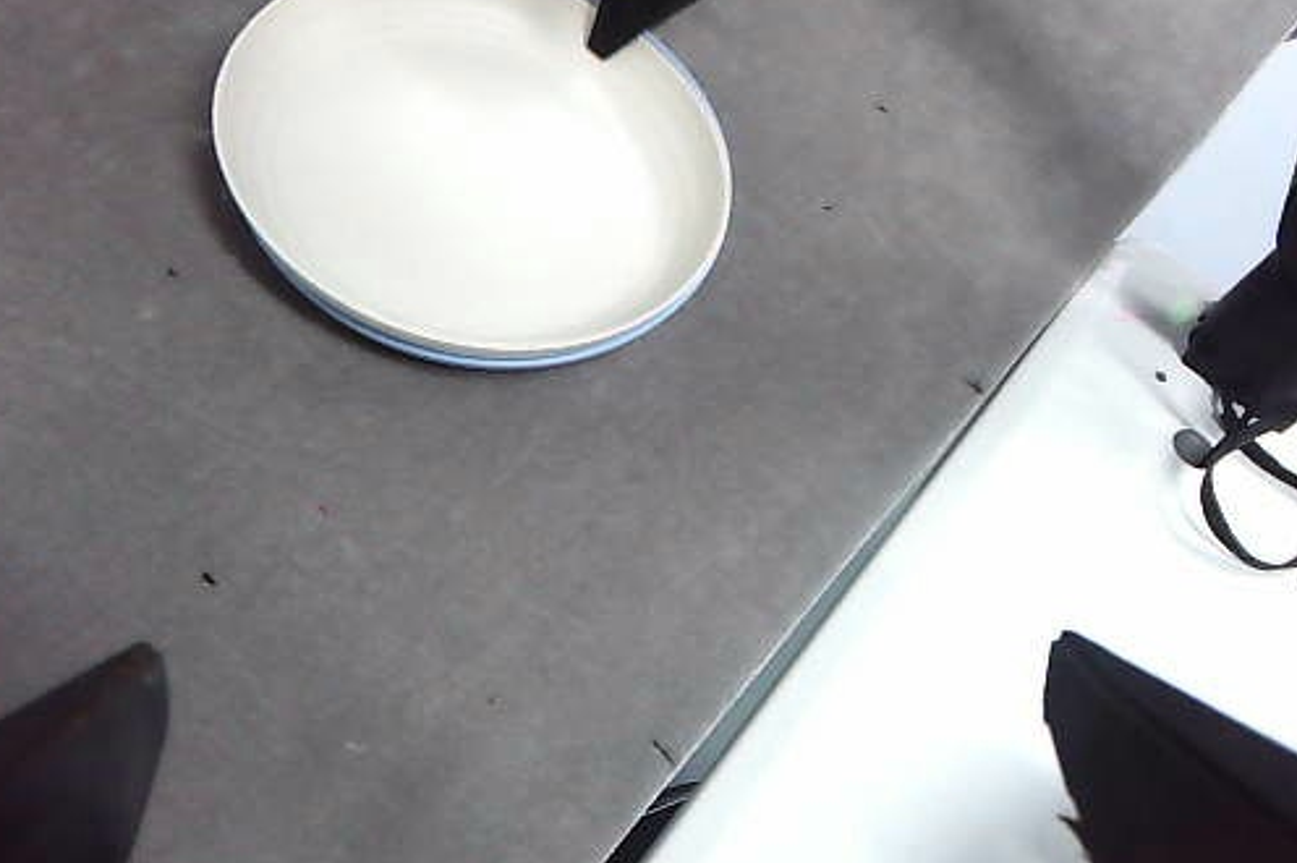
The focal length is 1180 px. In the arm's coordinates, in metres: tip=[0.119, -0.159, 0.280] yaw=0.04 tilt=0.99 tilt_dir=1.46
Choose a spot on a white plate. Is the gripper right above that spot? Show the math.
White plate: pixel (456, 150)
Spot straight below the gripper: below the image
Error right in the image ~ -0.013 m
Error up in the image ~ 0.321 m
Image right, in the arm's axes = (cos(yaw), sin(yaw)) = (cos(0.04), sin(0.04)) = (0.999, 0.040)
Image up, in the arm's axes = (-sin(yaw), cos(yaw)) = (-0.040, 0.999)
Move = error right * image right + error up * image up = -0.013 * (0.999, 0.040) + 0.321 * (-0.040, 0.999) = (-0.026, 0.320) m
New position = tip + move = (0.119, -0.159) + (-0.026, 0.320) = (0.093, 0.161) m
Length of the move = sqrt((-0.026)**2 + 0.320**2) = 0.321 m
Lined up (within 0.02 m)? 0.321 >= 0.02, so no
